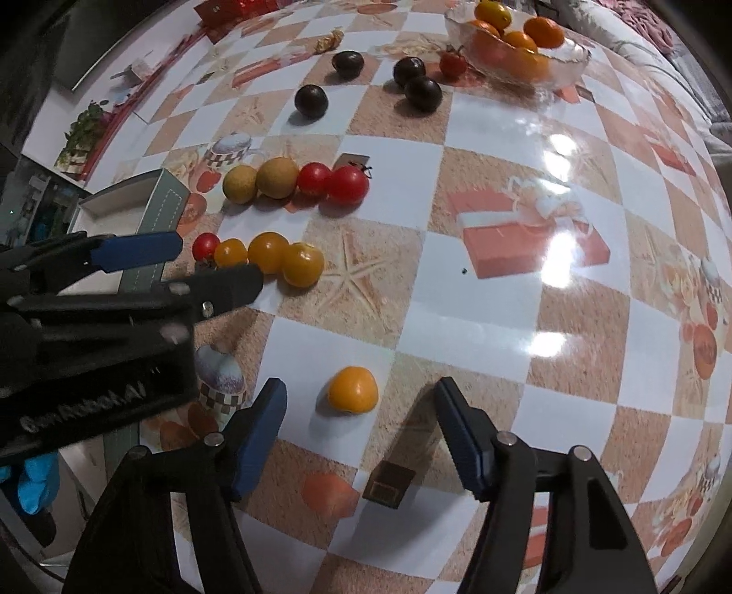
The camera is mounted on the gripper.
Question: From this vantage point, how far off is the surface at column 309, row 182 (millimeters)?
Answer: 143 mm

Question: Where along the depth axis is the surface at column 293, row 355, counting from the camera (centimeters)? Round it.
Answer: 14 cm

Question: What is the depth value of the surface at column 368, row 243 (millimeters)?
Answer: 145 mm

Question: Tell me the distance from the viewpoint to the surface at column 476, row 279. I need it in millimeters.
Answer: 130 mm

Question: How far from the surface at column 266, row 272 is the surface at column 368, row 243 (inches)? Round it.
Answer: 2 in

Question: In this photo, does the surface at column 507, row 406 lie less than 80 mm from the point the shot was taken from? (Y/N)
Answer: N

